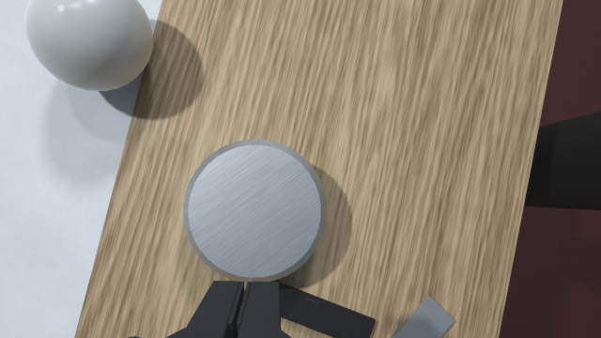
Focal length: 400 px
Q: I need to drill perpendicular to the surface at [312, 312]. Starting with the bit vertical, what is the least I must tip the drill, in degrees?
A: roughly 0°
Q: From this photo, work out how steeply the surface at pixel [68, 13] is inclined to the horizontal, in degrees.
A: roughly 9°
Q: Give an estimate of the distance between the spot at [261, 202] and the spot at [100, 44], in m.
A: roughly 0.12 metres
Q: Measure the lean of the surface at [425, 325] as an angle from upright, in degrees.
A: roughly 90°
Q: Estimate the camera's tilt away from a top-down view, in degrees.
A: roughly 4°
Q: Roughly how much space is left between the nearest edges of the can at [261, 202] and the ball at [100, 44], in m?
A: roughly 0.07 metres
